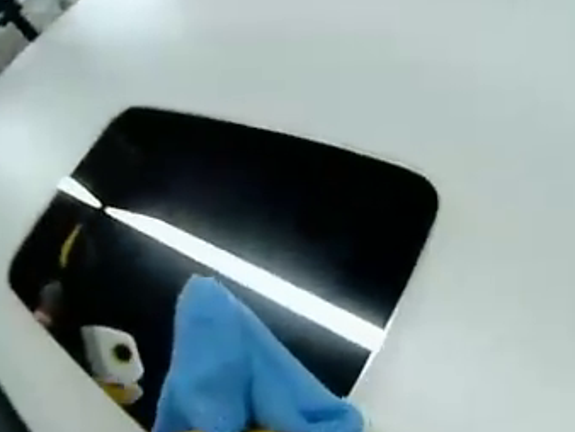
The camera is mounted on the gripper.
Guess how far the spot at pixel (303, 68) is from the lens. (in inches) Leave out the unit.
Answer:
9
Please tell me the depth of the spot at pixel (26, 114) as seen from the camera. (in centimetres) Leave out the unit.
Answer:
33
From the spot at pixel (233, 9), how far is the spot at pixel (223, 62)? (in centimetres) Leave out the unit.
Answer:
10
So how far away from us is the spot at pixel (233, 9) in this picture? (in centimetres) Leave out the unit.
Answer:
30
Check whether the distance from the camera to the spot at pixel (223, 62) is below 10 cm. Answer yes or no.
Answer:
No.
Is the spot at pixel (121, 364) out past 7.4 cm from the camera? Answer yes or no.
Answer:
Yes.
